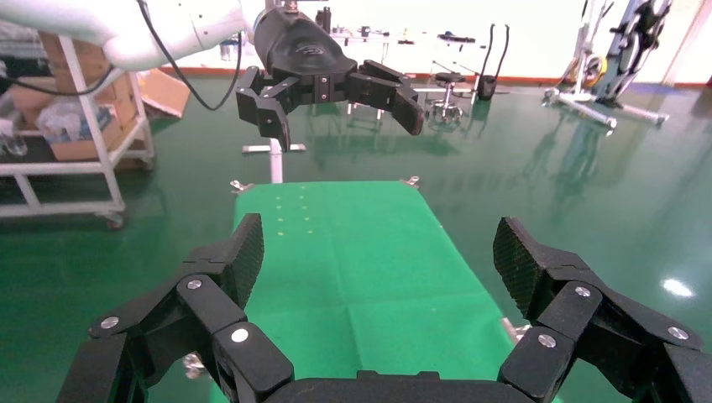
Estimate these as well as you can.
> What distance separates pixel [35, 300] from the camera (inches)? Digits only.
63.7
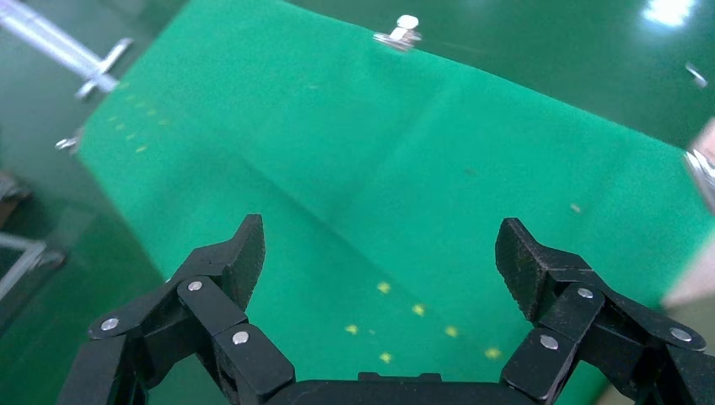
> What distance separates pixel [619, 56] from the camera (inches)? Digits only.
19.1
